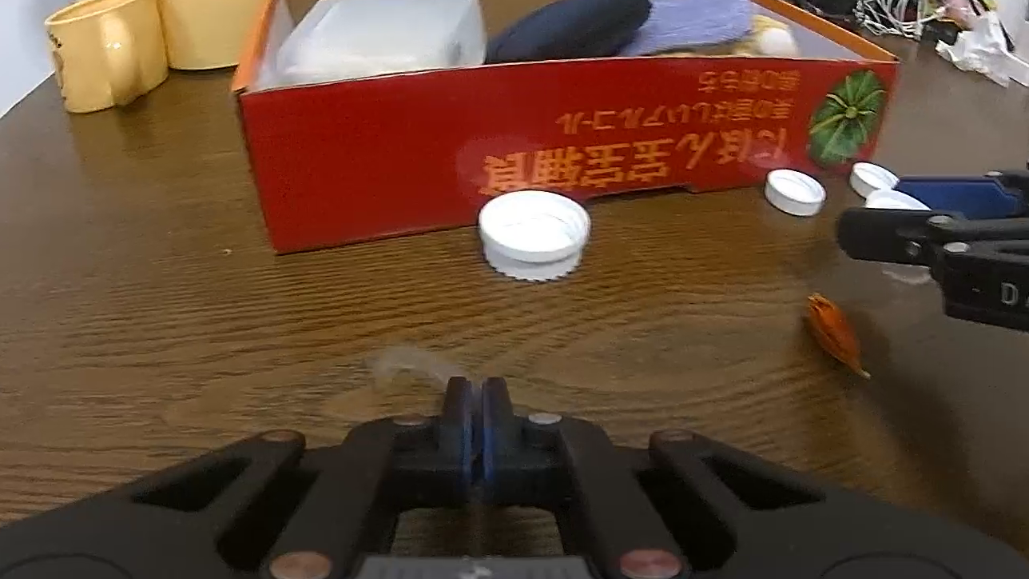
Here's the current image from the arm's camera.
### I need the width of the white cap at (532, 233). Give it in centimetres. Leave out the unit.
4.0

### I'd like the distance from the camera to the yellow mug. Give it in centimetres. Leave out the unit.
32.9

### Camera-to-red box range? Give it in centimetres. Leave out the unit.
21.6

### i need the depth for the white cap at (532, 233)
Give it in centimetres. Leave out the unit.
21.9

